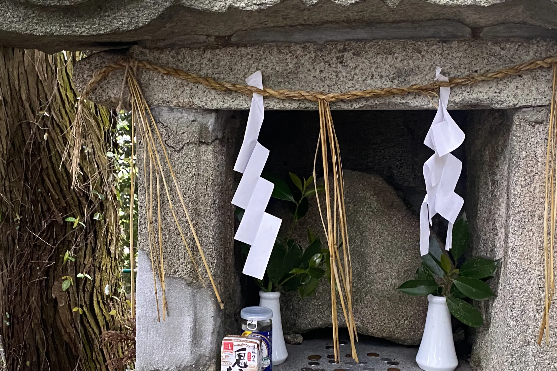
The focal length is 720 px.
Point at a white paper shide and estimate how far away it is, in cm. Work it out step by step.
Position in the image: (255, 190)
Endpoints: (253, 74), (257, 277)
Span in pixels = sqrt((257 - 253)^2 + (277 - 74)^2) = 203 px
True span: about 28.9 cm
Depth = focal length * true span / span in pixels = 720 * 28.9 / 203 = 102.5 cm
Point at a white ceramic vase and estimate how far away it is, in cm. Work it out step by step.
Position in the image: (278, 325)
Endpoints: (270, 292), (283, 362)
Span in pixels = sqrt((283 - 270)^2 + (362 - 292)^2) = 71 px
True span: about 11.7 cm
Depth = focal length * true span / span in pixels = 720 * 11.7 / 71 = 118.6 cm
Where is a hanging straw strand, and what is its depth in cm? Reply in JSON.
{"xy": [552, 205], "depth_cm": 93.8}
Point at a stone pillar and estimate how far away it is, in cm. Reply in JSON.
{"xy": [520, 274], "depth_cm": 98.3}
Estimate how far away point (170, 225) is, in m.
1.039
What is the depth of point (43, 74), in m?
1.663
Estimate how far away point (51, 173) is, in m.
1.709
